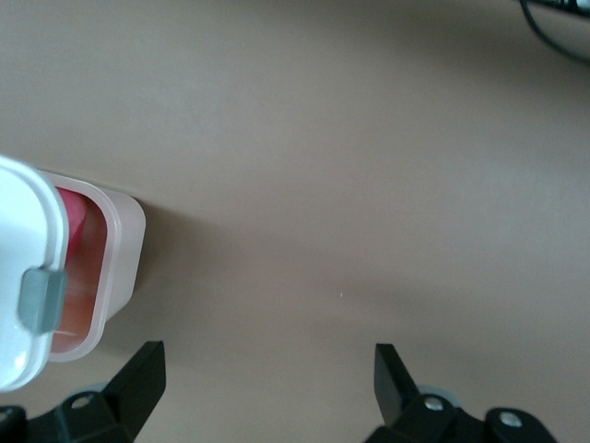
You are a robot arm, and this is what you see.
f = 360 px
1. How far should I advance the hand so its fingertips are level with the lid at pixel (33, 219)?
Around 18.3 cm
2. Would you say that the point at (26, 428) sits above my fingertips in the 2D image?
No
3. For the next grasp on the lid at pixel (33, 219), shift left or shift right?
Left
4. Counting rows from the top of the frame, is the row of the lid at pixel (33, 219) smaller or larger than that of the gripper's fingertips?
Smaller
